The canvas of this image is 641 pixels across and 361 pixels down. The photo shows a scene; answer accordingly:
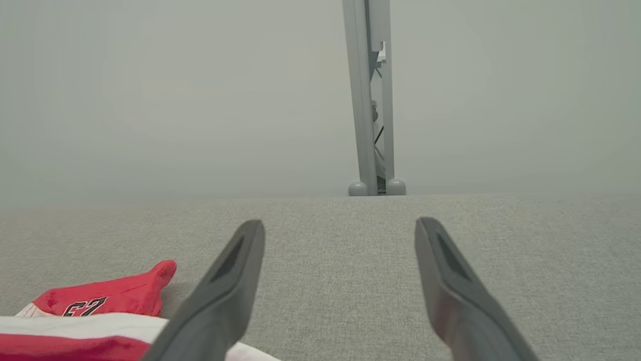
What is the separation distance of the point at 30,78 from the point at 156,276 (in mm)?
692

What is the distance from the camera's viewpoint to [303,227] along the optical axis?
40.9 centimetres

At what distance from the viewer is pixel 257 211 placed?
461 millimetres

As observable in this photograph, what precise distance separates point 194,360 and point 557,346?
0.262 meters

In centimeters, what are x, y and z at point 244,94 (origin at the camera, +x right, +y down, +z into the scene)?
(-14.4, -16.2, 71.6)

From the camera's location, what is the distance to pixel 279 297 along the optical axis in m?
0.309

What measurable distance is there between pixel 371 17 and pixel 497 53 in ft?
0.717

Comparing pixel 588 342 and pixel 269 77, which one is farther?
pixel 269 77

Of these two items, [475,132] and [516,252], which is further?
[475,132]

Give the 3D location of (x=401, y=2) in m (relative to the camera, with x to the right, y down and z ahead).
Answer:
(0.132, -0.290, 0.614)

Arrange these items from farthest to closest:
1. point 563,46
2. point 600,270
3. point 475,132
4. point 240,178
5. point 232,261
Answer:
1. point 240,178
2. point 475,132
3. point 563,46
4. point 600,270
5. point 232,261

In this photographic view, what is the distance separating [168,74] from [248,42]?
0.171 m

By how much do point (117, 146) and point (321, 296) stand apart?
0.679 meters

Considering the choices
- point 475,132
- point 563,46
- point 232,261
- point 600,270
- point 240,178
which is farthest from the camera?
point 240,178

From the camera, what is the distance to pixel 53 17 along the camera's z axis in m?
0.695

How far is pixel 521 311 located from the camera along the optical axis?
0.267 meters

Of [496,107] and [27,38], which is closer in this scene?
[496,107]

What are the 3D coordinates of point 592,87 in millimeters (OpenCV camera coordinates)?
(460, -159, 613)

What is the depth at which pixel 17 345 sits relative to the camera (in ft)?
0.697

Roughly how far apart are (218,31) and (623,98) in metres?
0.707

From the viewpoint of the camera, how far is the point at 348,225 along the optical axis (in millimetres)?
402

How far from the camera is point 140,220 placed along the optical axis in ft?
1.575

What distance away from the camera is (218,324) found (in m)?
0.076
